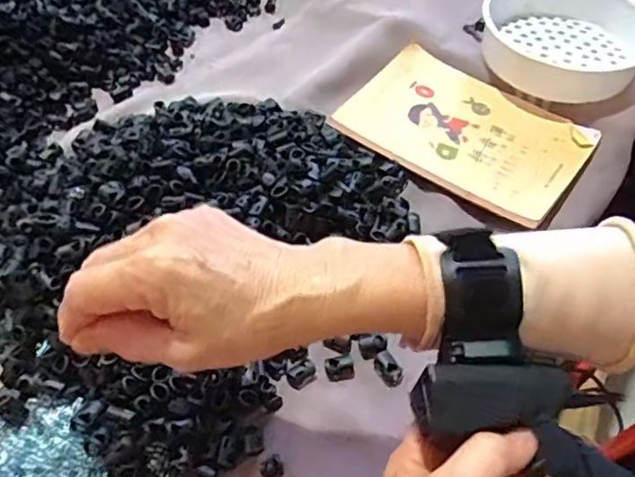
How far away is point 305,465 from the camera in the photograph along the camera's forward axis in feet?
1.223

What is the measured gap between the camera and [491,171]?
1.713 feet

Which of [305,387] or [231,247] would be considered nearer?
[231,247]

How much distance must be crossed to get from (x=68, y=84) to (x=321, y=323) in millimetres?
432

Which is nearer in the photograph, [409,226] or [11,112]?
[409,226]

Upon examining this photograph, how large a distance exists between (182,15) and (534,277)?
20.65 inches

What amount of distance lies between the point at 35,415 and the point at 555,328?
0.312m

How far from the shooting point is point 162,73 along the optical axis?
610 mm

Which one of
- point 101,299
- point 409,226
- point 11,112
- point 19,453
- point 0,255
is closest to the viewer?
point 101,299

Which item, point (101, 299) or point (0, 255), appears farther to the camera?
point (0, 255)

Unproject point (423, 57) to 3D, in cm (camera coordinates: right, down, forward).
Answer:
(10.7, -18.2, 60.4)

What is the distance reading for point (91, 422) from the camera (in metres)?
0.359

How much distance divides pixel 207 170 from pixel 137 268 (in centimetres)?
22.2

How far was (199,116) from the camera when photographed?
0.518 m

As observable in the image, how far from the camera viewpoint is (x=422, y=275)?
273mm

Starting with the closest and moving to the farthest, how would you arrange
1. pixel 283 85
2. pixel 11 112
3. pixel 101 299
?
pixel 101 299 < pixel 11 112 < pixel 283 85

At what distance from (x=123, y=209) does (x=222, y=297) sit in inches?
7.87

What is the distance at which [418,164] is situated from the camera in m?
0.523

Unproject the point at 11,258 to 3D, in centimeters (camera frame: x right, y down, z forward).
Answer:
(-21.1, 1.4, 42.1)

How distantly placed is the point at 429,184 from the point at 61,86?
358 millimetres

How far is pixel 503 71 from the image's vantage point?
573 millimetres

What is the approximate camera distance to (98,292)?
260 mm

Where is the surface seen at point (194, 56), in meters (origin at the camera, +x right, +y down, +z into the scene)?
(-0.127, -0.188, 0.629)
